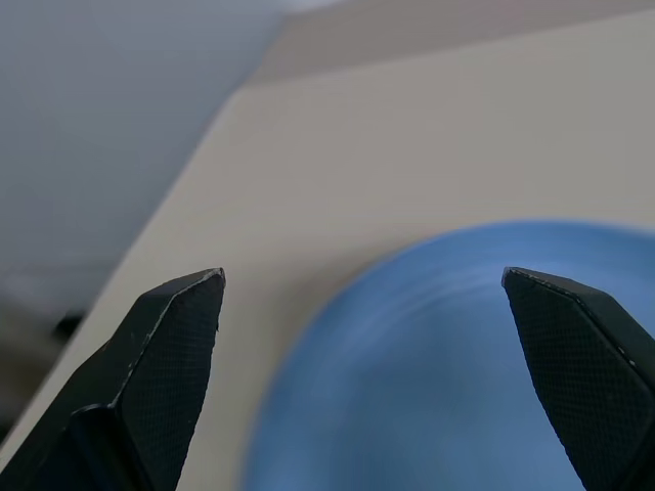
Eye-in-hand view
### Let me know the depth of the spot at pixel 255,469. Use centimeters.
Depth: 13.6 centimeters.

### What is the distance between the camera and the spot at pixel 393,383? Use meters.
Around 0.155 meters.

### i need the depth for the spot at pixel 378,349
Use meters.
About 0.166 meters from the camera.

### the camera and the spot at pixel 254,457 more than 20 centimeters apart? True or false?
false

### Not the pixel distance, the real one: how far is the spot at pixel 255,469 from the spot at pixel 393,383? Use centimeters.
Looks like 5.8 centimeters.

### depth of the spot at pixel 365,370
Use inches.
The camera is 6.3 inches from the spot at pixel 365,370.

